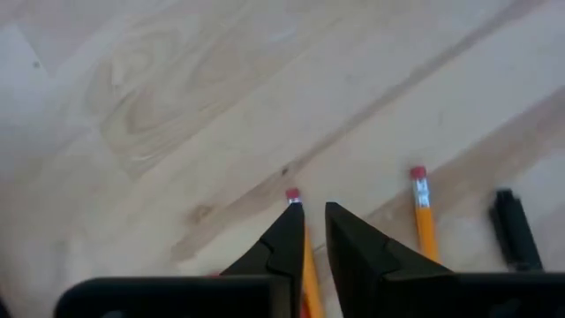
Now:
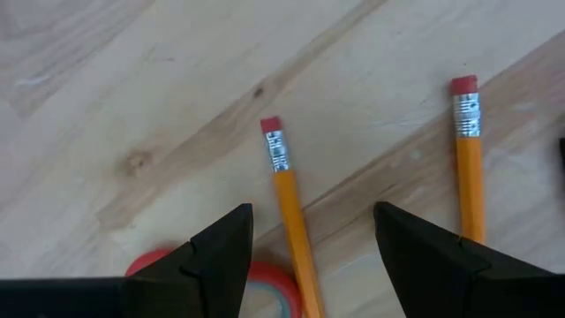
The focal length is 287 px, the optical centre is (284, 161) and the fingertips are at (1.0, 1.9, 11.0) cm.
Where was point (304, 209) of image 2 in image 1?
[313, 251]
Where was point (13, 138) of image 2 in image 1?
[123, 193]
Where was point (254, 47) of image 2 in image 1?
[283, 142]
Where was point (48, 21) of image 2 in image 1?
[155, 124]
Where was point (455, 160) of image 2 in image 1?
[416, 221]
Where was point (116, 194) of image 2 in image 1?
[185, 235]
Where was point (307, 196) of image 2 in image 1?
[316, 242]
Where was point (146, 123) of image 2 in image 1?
[209, 188]
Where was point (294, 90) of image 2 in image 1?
[308, 171]
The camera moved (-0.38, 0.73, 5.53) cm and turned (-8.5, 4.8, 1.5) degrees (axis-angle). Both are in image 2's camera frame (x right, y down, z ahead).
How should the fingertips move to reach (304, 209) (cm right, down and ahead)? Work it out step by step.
Match in image 1: (313, 251)
Lens distortion: small, but the point shifts too little to triangulate reliably
Estimated depth ≈ 11.2 cm
Right of the camera = (x − centre x) × depth / focal length = (304 − 284) × 11.2 / 287 = 0.8 cm
Down from the camera = (y − centre y) × depth / focal length = (209 − 161) × 11.2 / 287 = 1.9 cm
From the fingertips = (right, down, depth) − fingertips = (0.8, 1.9, 11.2) − (1.0, 1.9, 11.0) = (-0.2, 0.0, 0.2) cm
Between the fingers? yes
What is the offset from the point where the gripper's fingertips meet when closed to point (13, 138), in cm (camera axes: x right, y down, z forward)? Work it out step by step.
Match in image 1: (123, 193)
Lens distortion: small
Corrected for the turn = (123, 193) rotated by (8.5, -4.8, -1.5) degrees = (91, 156)
Parallax in x = 91 − 13 = 78 px
Pixels from centre = 91 − 284 = -193 px
Depth = (focal length × move right − pixels from centre × move ahead) / parallax = (287 × (-0.38) − (-193) × 5.53) / 78 = (-109.06 − (-1067.29)) / 78 = 958.23 / 78 = 12.3 cm
Right of the camera ≈ -11.8 cm
Down from the camera ≈ -1.0 cm
From the fingertips = (right, down, depth) − fingertips = (-11.8, -1.0, 12.3) − (1.0, 1.9, 11.0) = (-12.8, -2.9, 1.3) cm
Between the fingers? no
